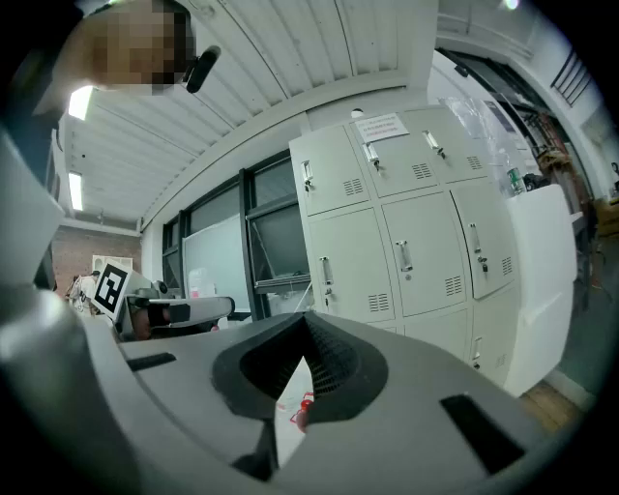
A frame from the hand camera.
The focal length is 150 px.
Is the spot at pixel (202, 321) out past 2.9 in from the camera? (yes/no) Yes
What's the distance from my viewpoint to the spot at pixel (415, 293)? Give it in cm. 42.5 cm
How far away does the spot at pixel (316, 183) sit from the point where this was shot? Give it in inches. 23.7 in
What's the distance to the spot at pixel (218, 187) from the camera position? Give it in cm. 202.8 cm
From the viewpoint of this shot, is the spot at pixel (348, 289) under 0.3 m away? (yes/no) No
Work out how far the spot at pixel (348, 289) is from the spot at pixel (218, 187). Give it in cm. 240.9 cm
